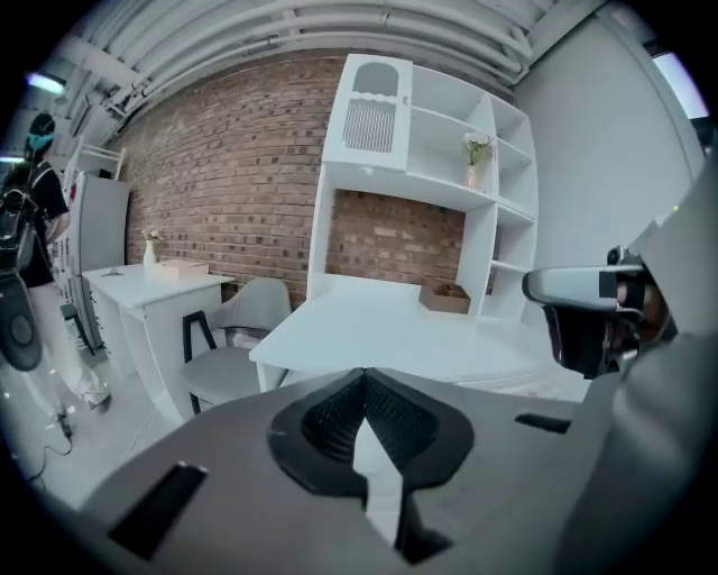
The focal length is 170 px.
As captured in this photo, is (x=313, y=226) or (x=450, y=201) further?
(x=450, y=201)

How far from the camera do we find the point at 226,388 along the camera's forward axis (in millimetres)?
477

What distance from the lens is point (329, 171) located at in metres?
0.57

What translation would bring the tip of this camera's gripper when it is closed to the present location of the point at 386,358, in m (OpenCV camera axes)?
(0.043, 0.094, 0.219)

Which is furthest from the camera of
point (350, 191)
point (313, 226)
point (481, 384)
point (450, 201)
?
point (350, 191)

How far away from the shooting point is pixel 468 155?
21.98 inches

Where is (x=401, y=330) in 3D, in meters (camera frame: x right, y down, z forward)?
(0.113, 0.127, 0.470)

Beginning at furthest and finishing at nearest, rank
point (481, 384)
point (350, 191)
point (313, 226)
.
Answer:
point (350, 191) → point (313, 226) → point (481, 384)

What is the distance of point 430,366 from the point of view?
31.2 centimetres

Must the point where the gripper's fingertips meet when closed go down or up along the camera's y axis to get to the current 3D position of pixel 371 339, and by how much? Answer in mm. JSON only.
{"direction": "down", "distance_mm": 76}

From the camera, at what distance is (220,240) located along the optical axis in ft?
2.80

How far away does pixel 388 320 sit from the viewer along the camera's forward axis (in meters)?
0.54

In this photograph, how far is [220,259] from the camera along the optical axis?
87.6 cm

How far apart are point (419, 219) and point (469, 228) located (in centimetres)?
27.0

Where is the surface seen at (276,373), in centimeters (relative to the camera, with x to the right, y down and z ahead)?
(-16.0, 16.4, 28.0)

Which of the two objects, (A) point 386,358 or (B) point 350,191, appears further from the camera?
(B) point 350,191

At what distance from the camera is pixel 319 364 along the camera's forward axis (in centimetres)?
28.3

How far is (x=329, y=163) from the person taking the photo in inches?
20.50

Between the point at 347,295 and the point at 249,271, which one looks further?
the point at 249,271

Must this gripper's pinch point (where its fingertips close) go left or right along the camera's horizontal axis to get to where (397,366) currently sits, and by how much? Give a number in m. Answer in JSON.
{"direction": "right", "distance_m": 0.062}

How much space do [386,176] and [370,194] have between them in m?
0.26

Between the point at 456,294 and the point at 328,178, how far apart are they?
0.74 meters

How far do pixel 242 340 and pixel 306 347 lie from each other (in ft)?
3.02

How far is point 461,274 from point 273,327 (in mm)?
1002

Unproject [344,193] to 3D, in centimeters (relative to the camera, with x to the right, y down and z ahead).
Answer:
(-8.7, -49.3, 83.0)

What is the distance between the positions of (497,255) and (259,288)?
4.463 ft

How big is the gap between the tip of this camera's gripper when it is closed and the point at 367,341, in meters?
0.29
